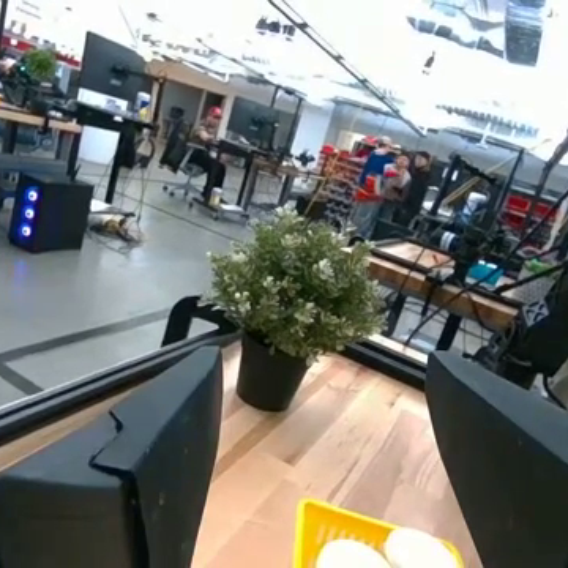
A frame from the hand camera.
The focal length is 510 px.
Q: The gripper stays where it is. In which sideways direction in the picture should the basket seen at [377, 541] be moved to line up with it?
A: Left.
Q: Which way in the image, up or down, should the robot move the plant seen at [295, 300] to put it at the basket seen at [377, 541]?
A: Down.
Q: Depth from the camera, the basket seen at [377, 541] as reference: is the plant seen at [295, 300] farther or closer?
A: Farther.
